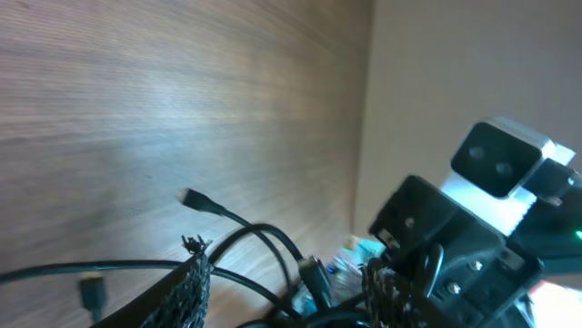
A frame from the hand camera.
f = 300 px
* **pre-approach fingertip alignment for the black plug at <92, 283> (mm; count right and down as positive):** -166, +124
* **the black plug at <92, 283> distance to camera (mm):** 244
